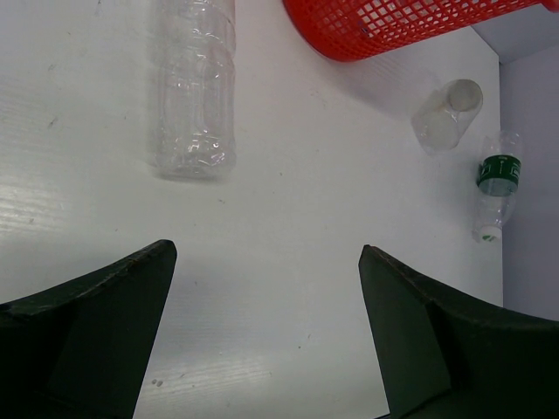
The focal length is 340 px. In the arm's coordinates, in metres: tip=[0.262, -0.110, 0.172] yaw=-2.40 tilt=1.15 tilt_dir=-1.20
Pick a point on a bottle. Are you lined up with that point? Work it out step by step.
Bottle: pixel (195, 43)
Spot straight below the gripper: (145, 254)
Error right in the picture ≈ 0.030 m
Error up in the picture ≈ 0.192 m
Picture right, in the arm's axes = (cos(yaw), sin(yaw)) = (cos(-2.40), sin(-2.40)) = (-0.737, -0.675)
Picture up, in the arm's axes = (-sin(yaw), cos(yaw)) = (0.675, -0.737)
Move = error right × picture right + error up × picture up = 0.030 × (-0.737, -0.675) + 0.192 × (0.675, -0.737) = (0.107, -0.162) m
New position = tip + move = (0.262, -0.110) + (0.107, -0.162) = (0.369, -0.272) m
Distance to move = √(0.107² + (-0.162)²) = 0.194 m
Lined up (within 0.02 m)? 0.194 ≥ 0.02, so no
